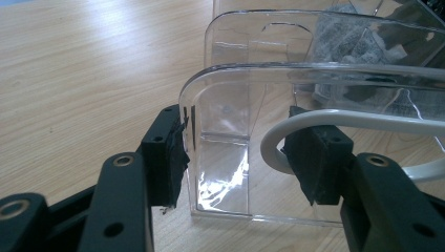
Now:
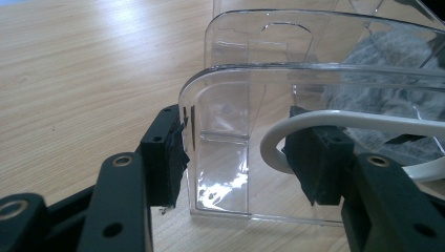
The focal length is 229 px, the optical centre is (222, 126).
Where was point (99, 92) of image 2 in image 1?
[94, 93]
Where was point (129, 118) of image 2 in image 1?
[127, 117]
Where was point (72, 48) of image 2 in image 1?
[65, 50]
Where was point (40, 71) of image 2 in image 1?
[33, 74]
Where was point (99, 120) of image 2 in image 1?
[96, 120]
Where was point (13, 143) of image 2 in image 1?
[10, 146]
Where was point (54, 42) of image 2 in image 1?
[45, 45]
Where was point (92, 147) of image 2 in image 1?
[92, 147]
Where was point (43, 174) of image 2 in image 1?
[44, 176]
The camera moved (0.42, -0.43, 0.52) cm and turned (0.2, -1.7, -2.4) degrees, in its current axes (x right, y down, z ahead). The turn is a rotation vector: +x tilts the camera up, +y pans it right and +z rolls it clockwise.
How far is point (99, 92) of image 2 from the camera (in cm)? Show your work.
In image 1: (94, 93)
Lens distortion: small
Corrected for the turn = (94, 93) rotated by (-0.2, 1.7, 2.4) degrees = (104, 89)
Parallax in x = 104 - 99 = 5 px, too small to triangulate
Depth ≈ 25.2 cm
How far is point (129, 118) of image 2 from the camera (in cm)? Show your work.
In image 1: (127, 117)
Lens distortion: small
Corrected for the turn = (127, 117) rotated by (-0.2, 1.7, 2.4) degrees = (135, 114)
Parallax in x = 135 - 129 = 6 px, too small to triangulate
Depth ≈ 23.4 cm
